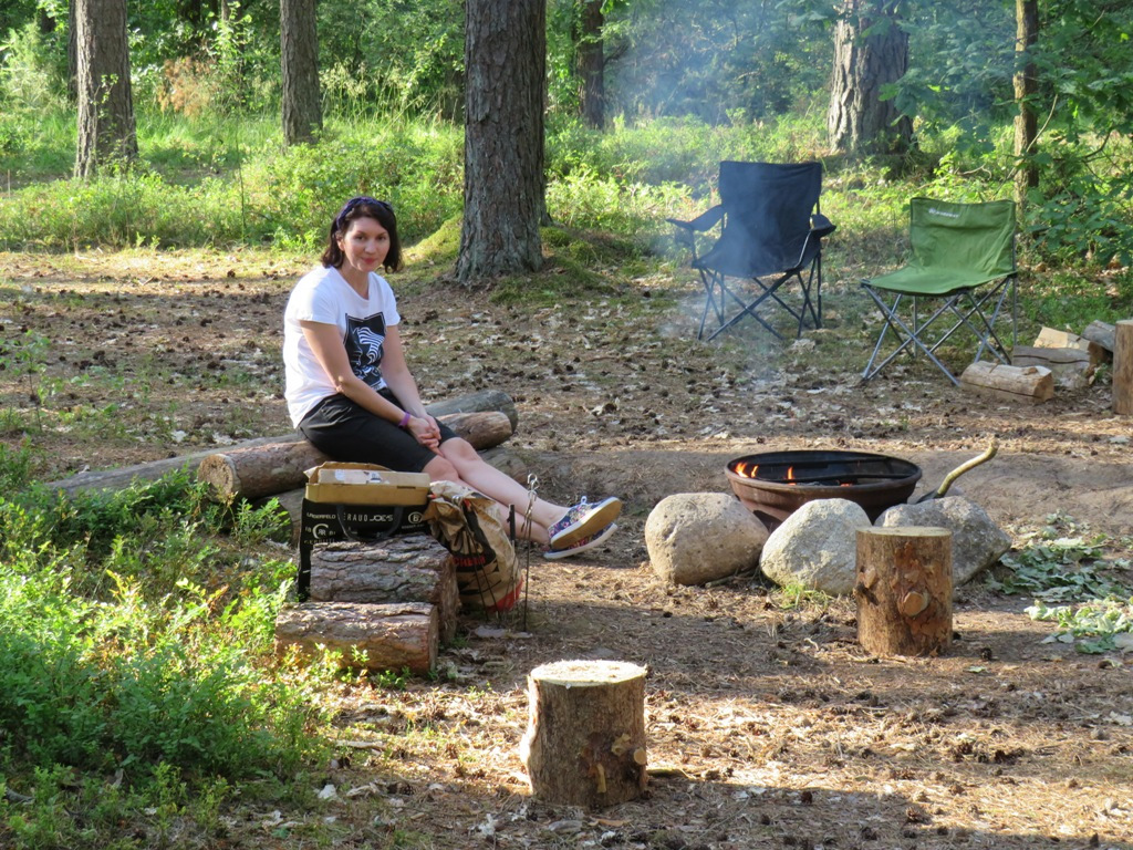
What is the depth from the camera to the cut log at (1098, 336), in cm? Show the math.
Edge pixels: (1081, 333), (1113, 351)
Real span across the line of sight ≈ 23.8 cm
Span in pixels = √((1113 - 1081)² + (351 - 333)²) = 37 px
Focal length ≈ 2300 px
Depth = focal length × real span / span in pixels = 2300 × 23.8 / 37 = 1479.5 cm
